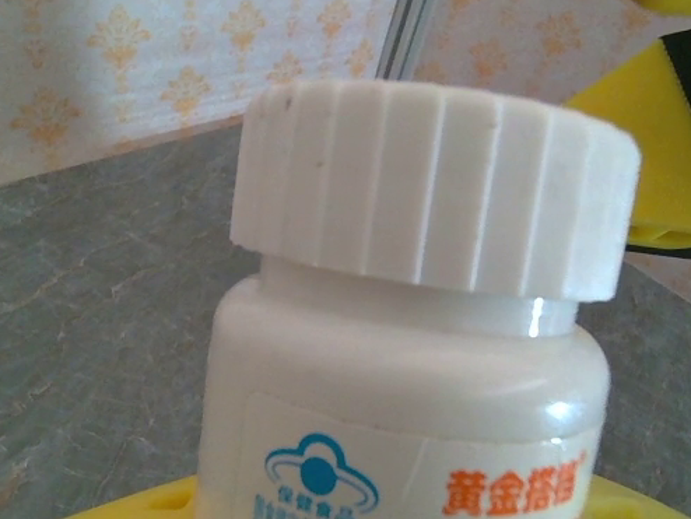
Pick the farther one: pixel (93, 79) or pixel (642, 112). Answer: pixel (93, 79)
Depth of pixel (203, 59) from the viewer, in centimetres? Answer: roughly 57.2 cm
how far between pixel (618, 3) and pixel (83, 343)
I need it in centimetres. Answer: roughly 63.4 cm
